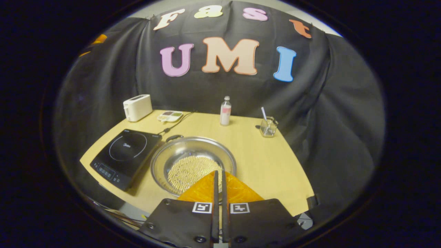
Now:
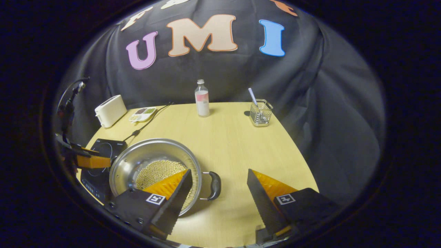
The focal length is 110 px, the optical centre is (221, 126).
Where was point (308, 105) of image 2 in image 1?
[308, 124]
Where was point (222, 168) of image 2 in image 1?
[240, 161]
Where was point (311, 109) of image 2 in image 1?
[310, 126]
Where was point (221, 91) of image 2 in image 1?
[239, 107]
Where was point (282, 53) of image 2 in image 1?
[291, 79]
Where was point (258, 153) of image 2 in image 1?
[265, 154]
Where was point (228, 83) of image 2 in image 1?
[245, 101]
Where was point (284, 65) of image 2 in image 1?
[290, 89]
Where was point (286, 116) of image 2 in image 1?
[288, 133]
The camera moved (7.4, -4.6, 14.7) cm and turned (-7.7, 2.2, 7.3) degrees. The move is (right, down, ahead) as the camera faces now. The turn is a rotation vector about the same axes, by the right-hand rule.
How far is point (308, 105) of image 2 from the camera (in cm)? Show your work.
Same point in image 1: (308, 124)
Lens distortion: too large to triangulate
Depth by eye ≈ 60.6 cm
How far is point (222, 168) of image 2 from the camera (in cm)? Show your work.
Same point in image 1: (240, 161)
Lens distortion: too large to triangulate
Depth by eye ≈ 29.1 cm
